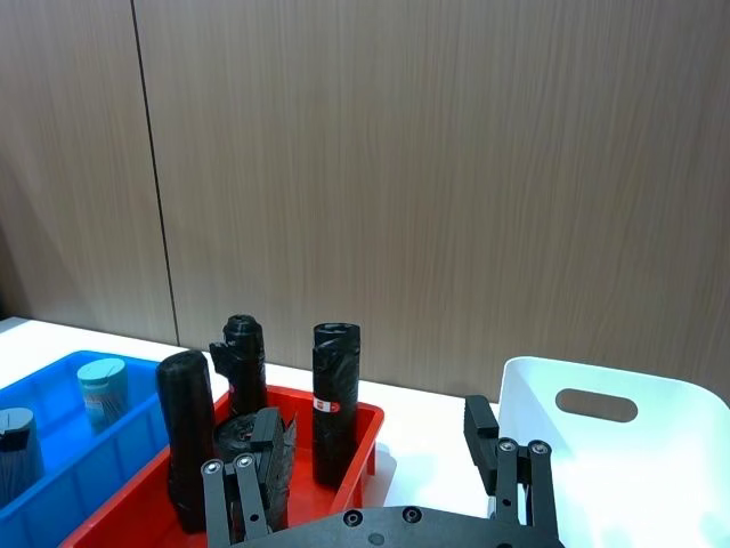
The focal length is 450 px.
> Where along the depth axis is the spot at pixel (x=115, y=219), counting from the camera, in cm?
approx. 70.4 centimetres
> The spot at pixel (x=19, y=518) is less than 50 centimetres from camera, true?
yes
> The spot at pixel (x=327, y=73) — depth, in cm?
approx. 54.2 centimetres
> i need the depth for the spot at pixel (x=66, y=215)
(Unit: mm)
approx. 729 millimetres
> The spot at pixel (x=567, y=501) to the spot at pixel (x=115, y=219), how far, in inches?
approx. 28.3 inches
